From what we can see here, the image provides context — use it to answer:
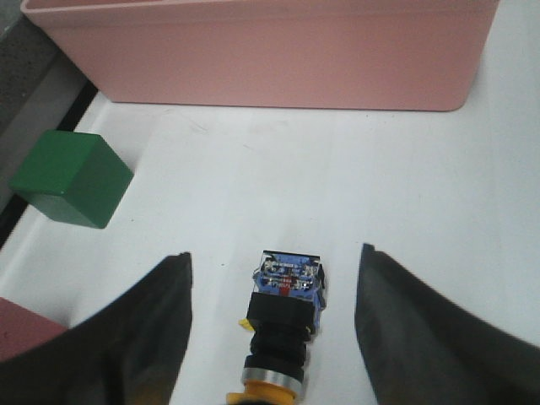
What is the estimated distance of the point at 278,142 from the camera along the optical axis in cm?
30.4

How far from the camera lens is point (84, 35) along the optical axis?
0.30 m

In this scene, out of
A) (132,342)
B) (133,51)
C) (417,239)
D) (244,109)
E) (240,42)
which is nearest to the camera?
(132,342)

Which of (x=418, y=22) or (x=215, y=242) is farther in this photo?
(x=215, y=242)

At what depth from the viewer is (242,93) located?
31.4cm

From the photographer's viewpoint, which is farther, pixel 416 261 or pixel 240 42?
pixel 240 42

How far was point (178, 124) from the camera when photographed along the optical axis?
1.110 feet

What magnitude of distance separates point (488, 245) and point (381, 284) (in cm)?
16.0

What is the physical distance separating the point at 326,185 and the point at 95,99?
0.777 ft

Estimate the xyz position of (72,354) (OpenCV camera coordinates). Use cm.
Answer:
(-3.3, 2.8, 6.9)

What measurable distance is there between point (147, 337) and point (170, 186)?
0.743 feet

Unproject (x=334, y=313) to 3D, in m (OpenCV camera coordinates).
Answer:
(0.035, 0.072, 0.231)

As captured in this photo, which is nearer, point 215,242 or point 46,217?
point 215,242

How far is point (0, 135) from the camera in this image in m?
0.29

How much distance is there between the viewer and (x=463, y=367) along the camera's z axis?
6.8 cm

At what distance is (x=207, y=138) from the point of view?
1.057 feet

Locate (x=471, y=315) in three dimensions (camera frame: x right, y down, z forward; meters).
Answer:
(0.039, 0.025, 0.081)

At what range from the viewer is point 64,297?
27.2cm

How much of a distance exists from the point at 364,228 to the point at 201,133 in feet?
0.49

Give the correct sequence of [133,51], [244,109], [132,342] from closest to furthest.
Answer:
[132,342], [133,51], [244,109]

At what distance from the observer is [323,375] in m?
0.21

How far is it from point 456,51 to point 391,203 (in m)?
0.10

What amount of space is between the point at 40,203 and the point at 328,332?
207mm
